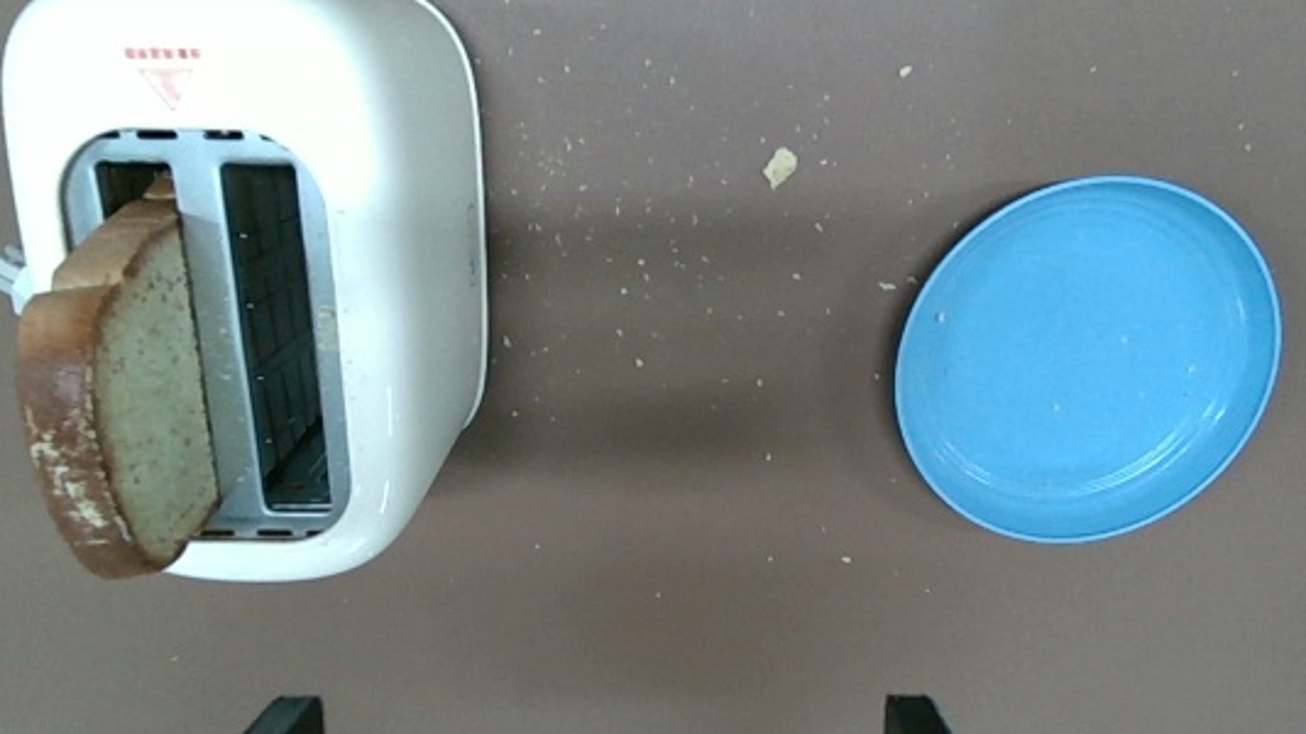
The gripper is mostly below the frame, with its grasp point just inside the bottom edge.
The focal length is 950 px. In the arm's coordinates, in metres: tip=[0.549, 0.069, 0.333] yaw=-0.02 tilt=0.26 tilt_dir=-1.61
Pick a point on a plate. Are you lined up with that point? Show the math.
Plate: at (1087, 370)
Spot straight below the gripper: (648, 254)
Error right in the image ≈ 0.232 m
Error up in the image ≈ -0.066 m
Image right, in the arm's axes = (cos(yaw), sin(yaw)) = (cos(-0.02), sin(-0.02)) = (1.000, -0.020)
Image up, in the arm's axes = (-sin(yaw), cos(yaw)) = (0.020, 1.000)
Move = error right × image right + error up × image up = 0.232 × (1.000, -0.020) + (-0.066) × (0.020, 1.000) = (0.231, -0.071) m
New position = tip + move = (0.549, 0.069) + (0.231, -0.071) = (0.780, -0.002) m
Length of the move = √(0.231² + (-0.071)²) = 0.242 m
Lined up (within 0.02 m)? 0.242 ≥ 0.02, so no
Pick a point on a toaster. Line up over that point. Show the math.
Toaster: at (299, 91)
Spot straight below the gripper: (648, 254)
Error right in the image ≈ -0.106 m
Error up in the image ≈ 0.095 m
Image right, in the arm's axes = (cos(yaw), sin(yaw)) = (cos(-0.02), sin(-0.02)) = (1.000, -0.020)
Image up, in the arm's axes = (-sin(yaw), cos(yaw)) = (0.020, 1.000)
Move = error right × image right + error up × image up = -0.106 × (1.000, -0.020) + 0.095 × (0.020, 1.000) = (-0.104, 0.097) m
New position = tip + move = (0.549, 0.069) + (-0.104, 0.097) = (0.445, 0.166) m
Length of the move = √((-0.104)² + 0.097²) = 0.142 m
Lined up before moving (within 0.02 m)? 0.142 ≥ 0.02, so no
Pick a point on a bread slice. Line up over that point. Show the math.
Bread slice: at (108, 341)
Spot straight below the gripper: (648, 254)
Error right in the image ≈ -0.150 m
Error up in the image ≈ 0.031 m (measured parallel to the ground, though from here the point appears below the landing spot)
Image right, in the arm's axes = (cos(yaw), sin(yaw)) = (cos(-0.02), sin(-0.02)) = (1.000, -0.020)
Image up, in the arm's axes = (-sin(yaw), cos(yaw)) = (0.020, 1.000)
Move = error right × image right + error up × image up = -0.150 × (1.000, -0.020) + 0.031 × (0.020, 1.000) = (-0.149, 0.034) m
New position = tip + move = (0.549, 0.069) + (-0.149, 0.034) = (0.400, 0.103) m
Length of the move = √((-0.149)² + 0.034²) = 0.153 m
Lined up before moving (within 0.02 m)? 0.153 ≥ 0.02, so no
